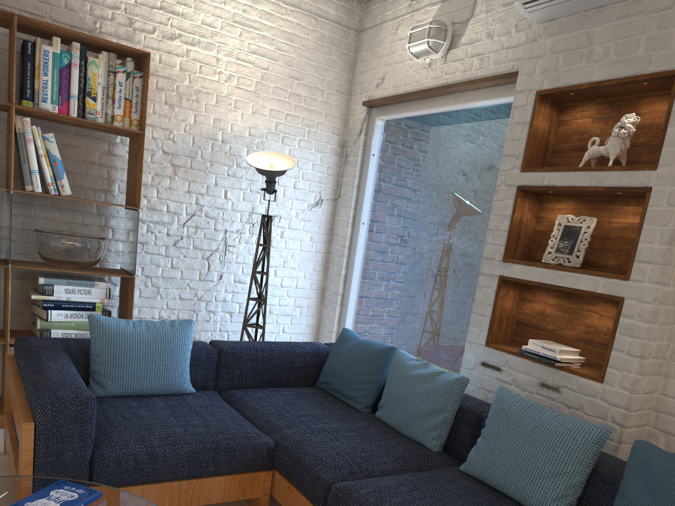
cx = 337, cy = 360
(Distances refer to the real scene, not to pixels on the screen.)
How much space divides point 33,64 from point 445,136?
7.76 ft

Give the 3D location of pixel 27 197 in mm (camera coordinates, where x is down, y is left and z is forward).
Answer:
(-969, 1845, 3419)

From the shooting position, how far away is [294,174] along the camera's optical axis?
4.28 meters

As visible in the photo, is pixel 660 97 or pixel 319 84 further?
pixel 319 84

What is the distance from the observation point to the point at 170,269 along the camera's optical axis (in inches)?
157

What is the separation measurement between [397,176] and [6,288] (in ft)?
8.43

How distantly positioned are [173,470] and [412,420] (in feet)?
3.76

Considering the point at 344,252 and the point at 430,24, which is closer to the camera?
the point at 430,24

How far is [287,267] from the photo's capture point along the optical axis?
4445 millimetres

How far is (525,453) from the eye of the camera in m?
2.24

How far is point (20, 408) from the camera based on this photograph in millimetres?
2190

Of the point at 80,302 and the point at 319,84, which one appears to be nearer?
the point at 80,302

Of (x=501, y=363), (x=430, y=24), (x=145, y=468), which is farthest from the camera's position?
(x=430, y=24)

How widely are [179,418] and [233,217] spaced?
1.96 m

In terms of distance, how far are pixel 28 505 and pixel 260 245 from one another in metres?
2.53

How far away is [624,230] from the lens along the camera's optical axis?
255 centimetres

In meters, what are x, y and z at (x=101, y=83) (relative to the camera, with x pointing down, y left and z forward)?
(-1.54, 1.31, 3.20)

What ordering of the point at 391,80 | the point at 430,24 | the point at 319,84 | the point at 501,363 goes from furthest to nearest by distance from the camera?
1. the point at 319,84
2. the point at 391,80
3. the point at 430,24
4. the point at 501,363

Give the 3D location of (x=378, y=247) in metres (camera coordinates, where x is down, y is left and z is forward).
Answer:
(-0.83, -0.30, 4.23)

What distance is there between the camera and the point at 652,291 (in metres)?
2.27

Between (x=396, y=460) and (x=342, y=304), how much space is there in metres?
2.14

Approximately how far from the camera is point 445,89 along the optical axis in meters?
3.45

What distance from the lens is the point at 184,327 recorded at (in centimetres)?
299
